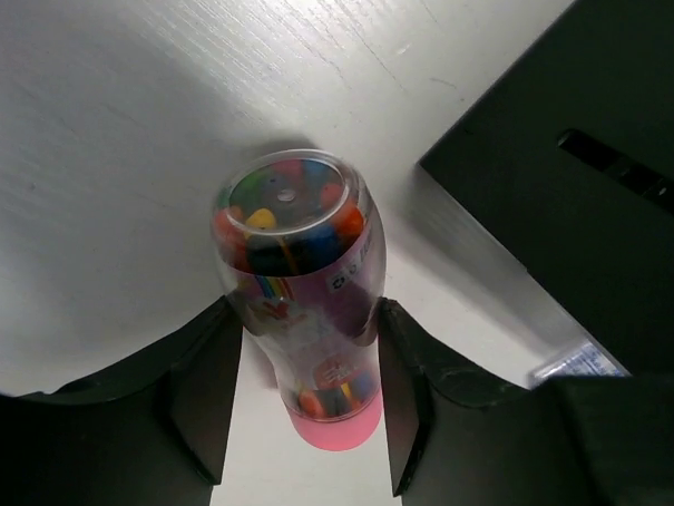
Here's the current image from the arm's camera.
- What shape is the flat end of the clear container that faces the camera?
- Round
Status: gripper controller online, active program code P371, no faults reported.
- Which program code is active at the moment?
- P371
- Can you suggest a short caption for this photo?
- Gripper holding a clear, colorful bottle
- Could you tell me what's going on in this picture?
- A dark two-fingered gripper is holding a clear bottle-shaped container of colorful items with a pink base above a pale, scratched surface, beside a large black object.
- Checking: how far is the spot at pixel (201,200) from my camera right now, in cm? Roughly is fine.
- 14 centimeters
- distance camera the spot @ (579,176)
In cm, please. Roughly is fine.
- 11 centimeters
